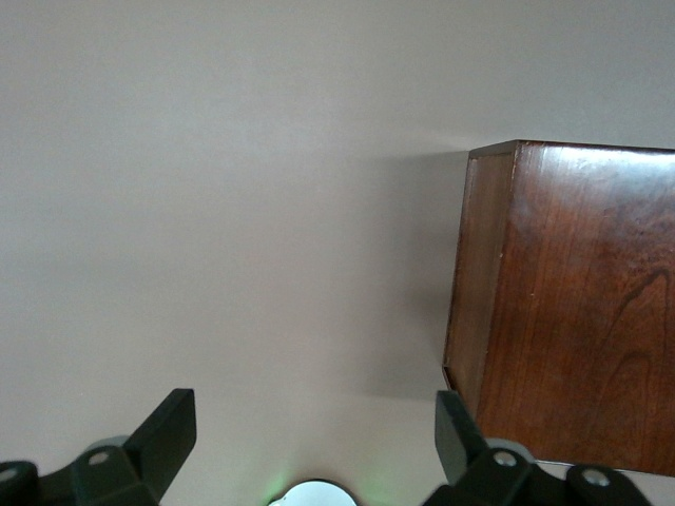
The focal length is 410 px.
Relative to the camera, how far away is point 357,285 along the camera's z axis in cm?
64.8

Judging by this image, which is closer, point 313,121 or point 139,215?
point 313,121

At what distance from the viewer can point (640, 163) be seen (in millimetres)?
381

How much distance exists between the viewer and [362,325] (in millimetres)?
660

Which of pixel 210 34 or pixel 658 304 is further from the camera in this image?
pixel 210 34

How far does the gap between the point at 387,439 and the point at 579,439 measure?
1.090 feet

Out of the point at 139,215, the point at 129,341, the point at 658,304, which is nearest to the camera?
the point at 658,304

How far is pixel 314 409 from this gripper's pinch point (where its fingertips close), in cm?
57.0

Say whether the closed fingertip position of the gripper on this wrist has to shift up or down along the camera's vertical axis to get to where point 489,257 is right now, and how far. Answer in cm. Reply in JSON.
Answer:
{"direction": "up", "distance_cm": 6.2}

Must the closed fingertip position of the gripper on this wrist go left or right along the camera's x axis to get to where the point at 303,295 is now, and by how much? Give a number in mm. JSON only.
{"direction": "left", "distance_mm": 50}

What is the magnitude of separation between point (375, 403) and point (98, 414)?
1.654ft

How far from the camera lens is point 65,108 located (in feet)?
2.069

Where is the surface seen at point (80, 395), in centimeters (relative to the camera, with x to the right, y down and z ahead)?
(-47.0, 25.0, 73.2)

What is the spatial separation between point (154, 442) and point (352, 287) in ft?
1.764

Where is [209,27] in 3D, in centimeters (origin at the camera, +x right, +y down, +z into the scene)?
(-19.1, -33.4, 59.0)

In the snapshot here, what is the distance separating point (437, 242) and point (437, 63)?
256 mm

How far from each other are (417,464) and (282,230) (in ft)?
1.516

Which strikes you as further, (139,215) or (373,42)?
(139,215)

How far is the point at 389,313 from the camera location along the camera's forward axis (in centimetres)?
65.2

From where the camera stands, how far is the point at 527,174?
392 mm

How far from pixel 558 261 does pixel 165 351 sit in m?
0.618

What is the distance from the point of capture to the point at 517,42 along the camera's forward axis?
558mm

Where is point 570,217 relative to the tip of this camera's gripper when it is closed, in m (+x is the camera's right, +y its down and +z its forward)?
(0.234, -0.101, 0.232)

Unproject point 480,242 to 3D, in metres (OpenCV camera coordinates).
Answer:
(0.168, -0.018, 0.490)

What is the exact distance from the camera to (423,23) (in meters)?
0.564

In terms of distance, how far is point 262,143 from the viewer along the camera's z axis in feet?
2.024

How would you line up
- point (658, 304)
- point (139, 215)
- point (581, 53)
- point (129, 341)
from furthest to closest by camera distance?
point (129, 341), point (139, 215), point (581, 53), point (658, 304)
